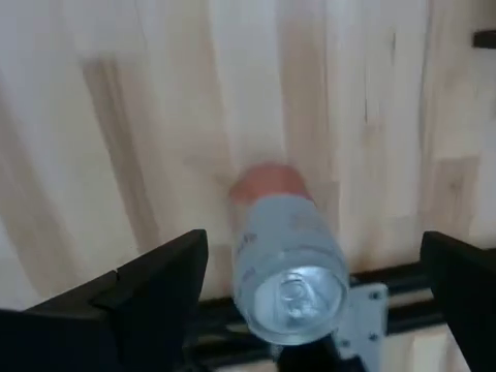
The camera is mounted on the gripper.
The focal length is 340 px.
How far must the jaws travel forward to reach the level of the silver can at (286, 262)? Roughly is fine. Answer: ~5 centimetres
